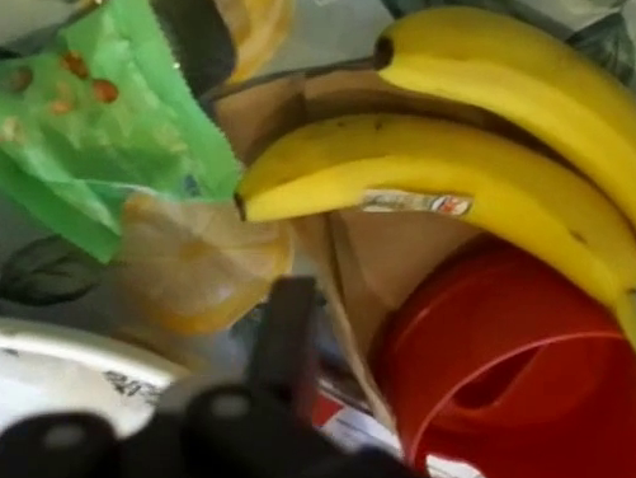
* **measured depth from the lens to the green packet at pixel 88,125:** 33.5 cm
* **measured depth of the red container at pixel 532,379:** 44.1 cm
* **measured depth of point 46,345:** 33.7 cm
